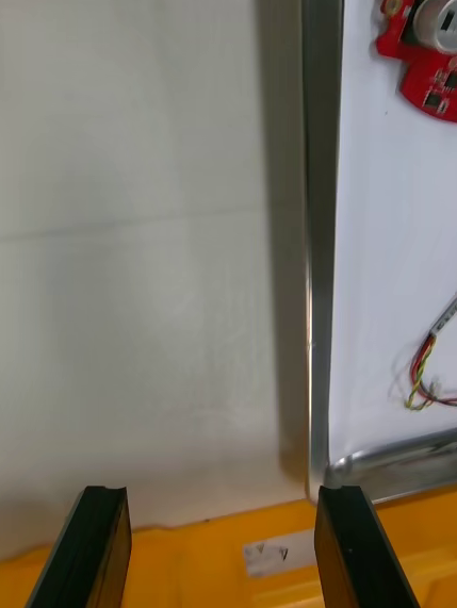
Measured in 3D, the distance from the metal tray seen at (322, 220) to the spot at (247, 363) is 3.3 inches.
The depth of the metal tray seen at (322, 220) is 7.0 inches.
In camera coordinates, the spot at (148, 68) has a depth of 5.5 inches.
